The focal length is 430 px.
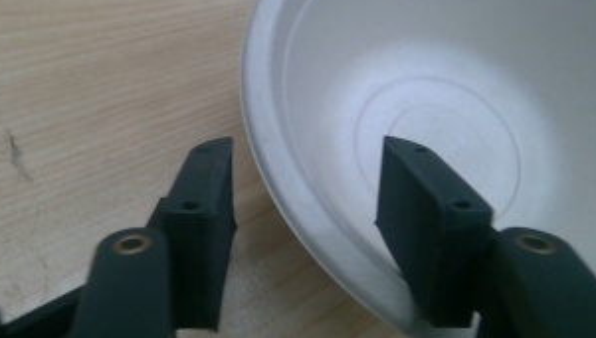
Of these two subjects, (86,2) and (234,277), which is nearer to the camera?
(234,277)

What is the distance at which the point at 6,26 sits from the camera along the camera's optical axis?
0.14 meters

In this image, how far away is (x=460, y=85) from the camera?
0.560ft

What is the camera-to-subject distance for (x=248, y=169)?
0.469 feet

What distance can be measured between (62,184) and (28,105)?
0.104ft

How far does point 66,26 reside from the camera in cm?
15.0

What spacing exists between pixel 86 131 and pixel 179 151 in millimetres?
31

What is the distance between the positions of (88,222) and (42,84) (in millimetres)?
53

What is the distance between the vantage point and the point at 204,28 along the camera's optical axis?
0.532ft

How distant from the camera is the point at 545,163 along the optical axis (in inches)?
6.35

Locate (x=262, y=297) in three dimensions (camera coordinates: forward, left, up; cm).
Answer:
(12.7, 1.1, -3.7)

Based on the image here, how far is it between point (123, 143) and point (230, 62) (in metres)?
0.05

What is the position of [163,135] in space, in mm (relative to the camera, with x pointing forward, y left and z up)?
(140, 45, 11)

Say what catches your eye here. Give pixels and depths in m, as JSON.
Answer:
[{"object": "bowl", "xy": [480, 89], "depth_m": 0.171}]

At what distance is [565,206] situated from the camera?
0.474ft

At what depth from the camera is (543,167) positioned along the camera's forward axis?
0.16 metres
